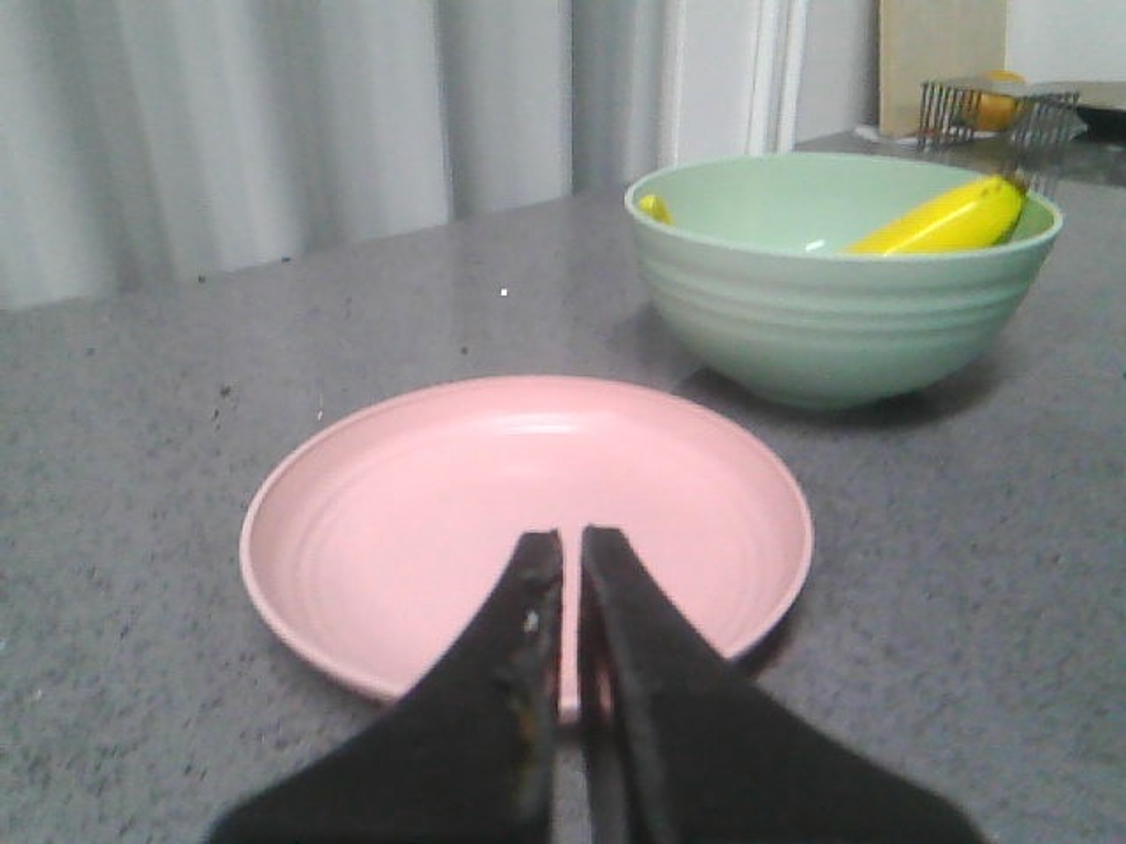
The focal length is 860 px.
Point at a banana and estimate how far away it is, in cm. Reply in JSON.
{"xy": [975, 215], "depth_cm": 42.0}
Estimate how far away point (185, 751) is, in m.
0.252
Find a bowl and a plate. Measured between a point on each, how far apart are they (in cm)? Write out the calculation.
Bowl: at (815, 326), depth ≈ 36.1 cm
Plate: at (380, 531), depth ≈ 33.3 cm
Gap across the image ≈ 19.3 cm
Depth gap = 36.1 - 33.3 = 2.8 cm
Straight-line distance = sqrt(gap across the image^2 + depth gap^2) = sqrt(19.3^2 + 2.8^2) = 19.5 cm
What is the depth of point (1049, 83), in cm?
103.1
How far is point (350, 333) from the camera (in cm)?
51.9
